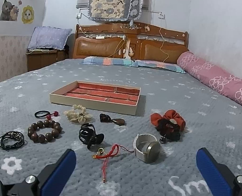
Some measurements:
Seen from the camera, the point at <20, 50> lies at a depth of 68.2 in.
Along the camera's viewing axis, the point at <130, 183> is 8.3 in out.
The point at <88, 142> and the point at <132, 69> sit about 51.1 in from each other.
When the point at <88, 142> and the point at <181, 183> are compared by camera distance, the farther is the point at <88, 142>.
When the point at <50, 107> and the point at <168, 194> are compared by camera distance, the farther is the point at <50, 107>.
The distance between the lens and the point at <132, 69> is 59.8 in.
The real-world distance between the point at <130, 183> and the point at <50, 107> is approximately 15.8 in.
